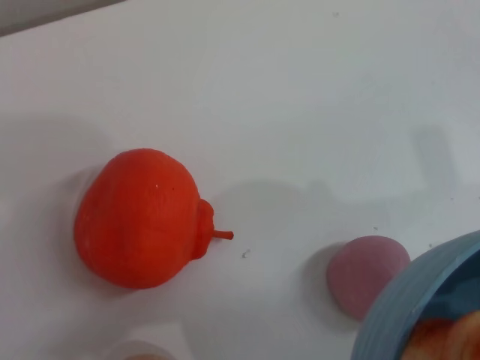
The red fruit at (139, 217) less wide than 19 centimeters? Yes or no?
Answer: yes
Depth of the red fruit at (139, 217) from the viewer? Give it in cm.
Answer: 24.8 centimeters
